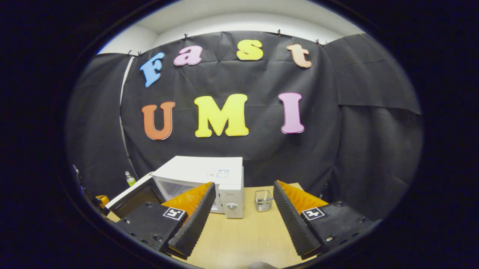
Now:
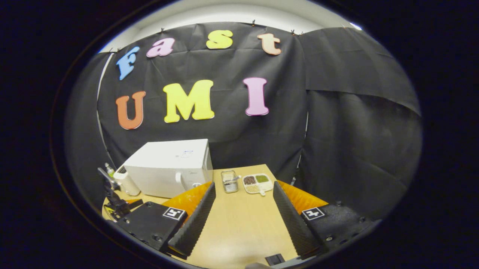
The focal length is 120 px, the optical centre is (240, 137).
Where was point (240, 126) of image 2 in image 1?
[275, 144]
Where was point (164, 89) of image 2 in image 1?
[196, 101]
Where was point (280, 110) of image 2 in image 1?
[315, 127]
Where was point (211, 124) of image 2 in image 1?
[245, 141]
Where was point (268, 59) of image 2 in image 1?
[300, 72]
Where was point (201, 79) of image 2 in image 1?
[235, 92]
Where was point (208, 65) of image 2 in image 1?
[240, 78]
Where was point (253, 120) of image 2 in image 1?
[288, 137]
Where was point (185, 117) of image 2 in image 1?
[218, 133]
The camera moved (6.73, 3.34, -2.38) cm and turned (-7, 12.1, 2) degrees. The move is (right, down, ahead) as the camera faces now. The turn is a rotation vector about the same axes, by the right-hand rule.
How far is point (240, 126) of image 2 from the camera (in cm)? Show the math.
In image 1: (275, 144)
Lens distortion: small
Without the rotation = (275, 144) rotated by (7, -12.1, -2) degrees = (249, 129)
Shift in x = 249 - 240 = 9 px, too small to triangulate
Depth: about 82.2 cm
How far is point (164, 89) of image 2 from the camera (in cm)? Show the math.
In image 1: (196, 101)
Lens distortion: too large to triangulate
Depth: about 63.8 cm
